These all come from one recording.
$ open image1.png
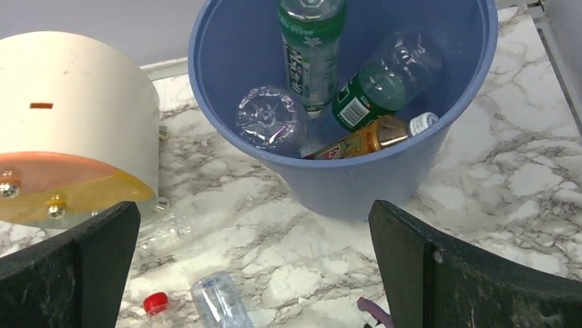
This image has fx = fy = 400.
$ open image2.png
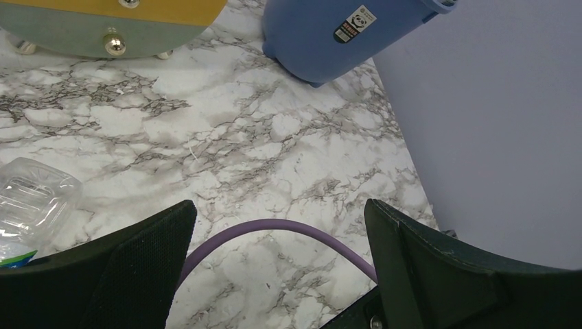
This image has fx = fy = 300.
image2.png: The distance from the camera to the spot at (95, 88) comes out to 14.3 inches.
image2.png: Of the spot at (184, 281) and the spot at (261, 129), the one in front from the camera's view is the spot at (184, 281).
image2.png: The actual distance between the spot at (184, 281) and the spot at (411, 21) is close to 18.5 inches.
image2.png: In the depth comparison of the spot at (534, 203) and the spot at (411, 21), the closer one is the spot at (411, 21).
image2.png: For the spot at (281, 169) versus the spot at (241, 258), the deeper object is the spot at (281, 169).
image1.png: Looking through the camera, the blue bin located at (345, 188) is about 13.7 inches away.
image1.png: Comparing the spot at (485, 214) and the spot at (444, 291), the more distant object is the spot at (485, 214).
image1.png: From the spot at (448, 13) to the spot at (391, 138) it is 4.9 inches.
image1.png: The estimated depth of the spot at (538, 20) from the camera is 24.0 inches.
